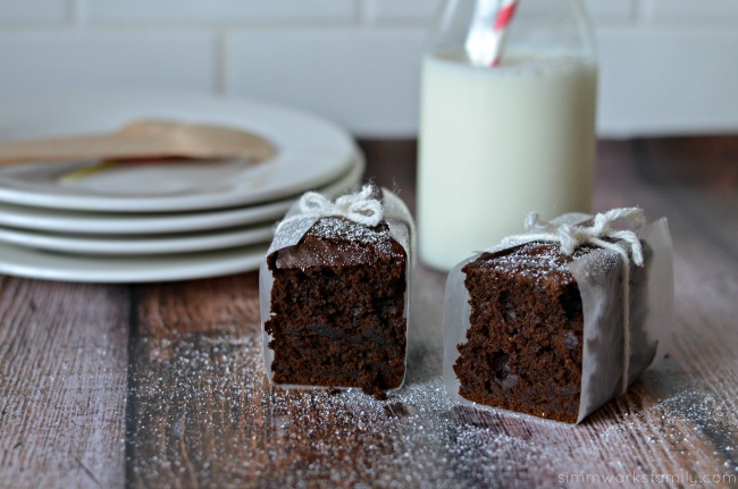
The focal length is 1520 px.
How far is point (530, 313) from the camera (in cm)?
46.7
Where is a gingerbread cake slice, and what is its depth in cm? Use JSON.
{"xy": [338, 309], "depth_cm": 48.8}
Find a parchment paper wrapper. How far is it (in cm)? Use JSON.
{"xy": [595, 315], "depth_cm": 46.1}
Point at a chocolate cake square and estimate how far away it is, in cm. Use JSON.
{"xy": [559, 314], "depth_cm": 46.3}
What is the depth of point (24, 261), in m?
0.56
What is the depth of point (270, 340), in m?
0.49
